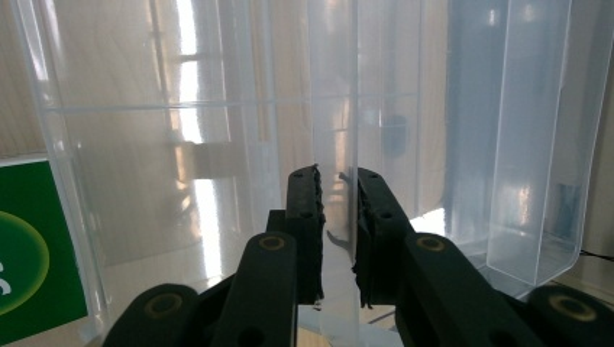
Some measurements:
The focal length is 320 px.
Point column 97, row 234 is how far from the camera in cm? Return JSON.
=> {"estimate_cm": 21.5}
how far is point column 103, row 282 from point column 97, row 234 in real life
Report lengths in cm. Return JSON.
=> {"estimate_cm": 3.4}
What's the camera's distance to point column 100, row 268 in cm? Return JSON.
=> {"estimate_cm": 21.9}
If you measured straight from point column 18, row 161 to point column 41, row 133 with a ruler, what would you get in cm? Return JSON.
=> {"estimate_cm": 7.4}
